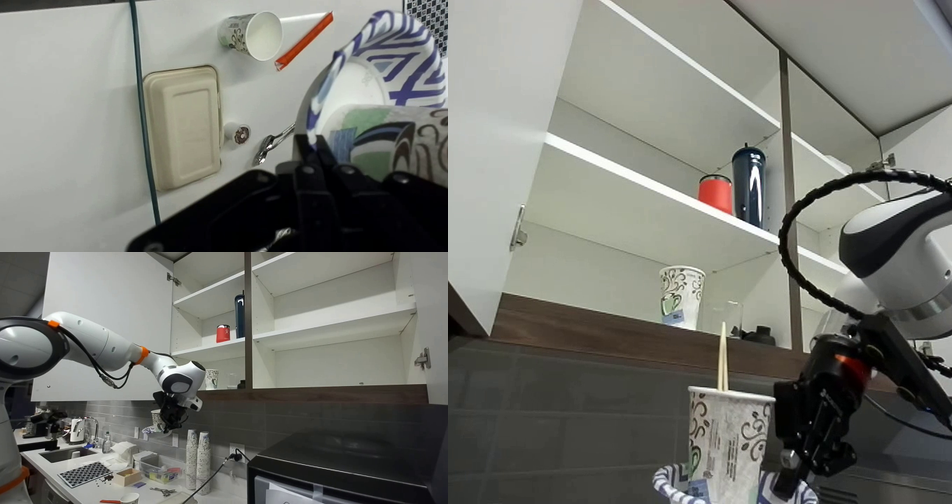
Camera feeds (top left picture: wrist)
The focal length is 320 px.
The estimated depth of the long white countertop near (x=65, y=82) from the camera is 52.5 cm.
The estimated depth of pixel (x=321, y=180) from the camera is 11.9 cm.
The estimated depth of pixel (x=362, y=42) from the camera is 16.2 cm.
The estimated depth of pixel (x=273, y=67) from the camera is 75.3 cm.
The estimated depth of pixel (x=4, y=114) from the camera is 49.6 cm.
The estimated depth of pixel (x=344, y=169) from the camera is 12.5 cm.
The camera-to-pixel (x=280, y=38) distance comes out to 61.3 cm.
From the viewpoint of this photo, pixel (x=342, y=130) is 18.2 cm away.
